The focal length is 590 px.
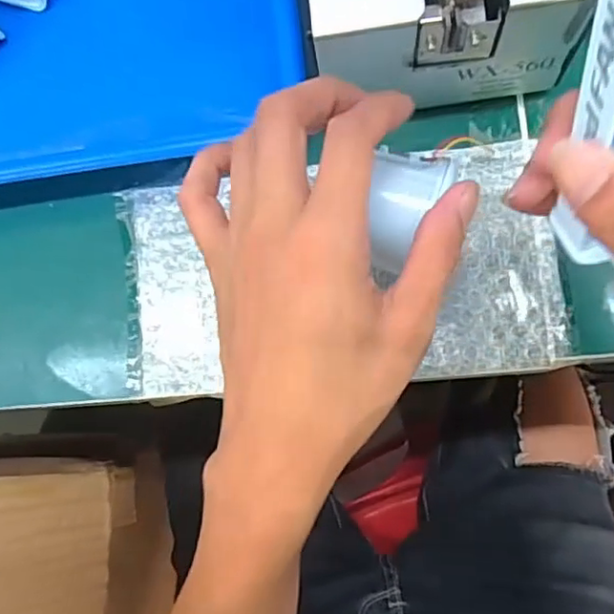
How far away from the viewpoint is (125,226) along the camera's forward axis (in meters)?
0.337

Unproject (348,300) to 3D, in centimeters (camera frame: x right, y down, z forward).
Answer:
(1.5, -0.1, 20.7)

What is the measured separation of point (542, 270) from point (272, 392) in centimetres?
16.8

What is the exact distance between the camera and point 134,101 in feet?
1.491

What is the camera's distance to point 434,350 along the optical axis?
0.295 m

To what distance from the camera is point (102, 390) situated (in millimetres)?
318

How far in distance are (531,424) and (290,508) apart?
353 millimetres

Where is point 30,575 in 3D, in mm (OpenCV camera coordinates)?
(-146, 143, 303)

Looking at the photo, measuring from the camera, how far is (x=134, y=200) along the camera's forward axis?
340mm

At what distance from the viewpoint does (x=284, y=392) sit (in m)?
0.215

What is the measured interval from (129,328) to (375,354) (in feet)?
0.548

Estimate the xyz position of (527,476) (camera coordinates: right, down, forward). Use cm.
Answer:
(18.4, 14.3, 47.9)

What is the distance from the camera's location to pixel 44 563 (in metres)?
0.311

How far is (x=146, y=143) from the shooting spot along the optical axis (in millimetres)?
480

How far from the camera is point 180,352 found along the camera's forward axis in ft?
1.052

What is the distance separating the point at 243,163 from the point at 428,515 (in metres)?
0.391

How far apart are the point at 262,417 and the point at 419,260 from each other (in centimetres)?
8.5
